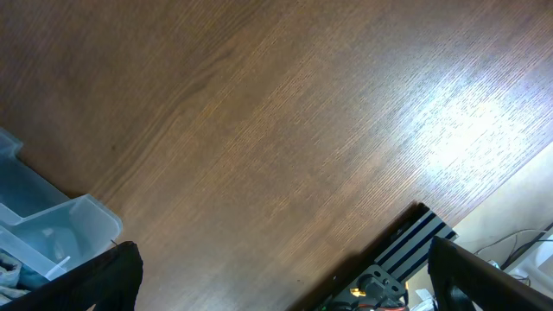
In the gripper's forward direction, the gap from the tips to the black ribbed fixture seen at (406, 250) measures 21.8 cm.
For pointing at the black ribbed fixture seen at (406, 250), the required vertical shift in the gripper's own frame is down.
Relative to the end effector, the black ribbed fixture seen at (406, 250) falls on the right.
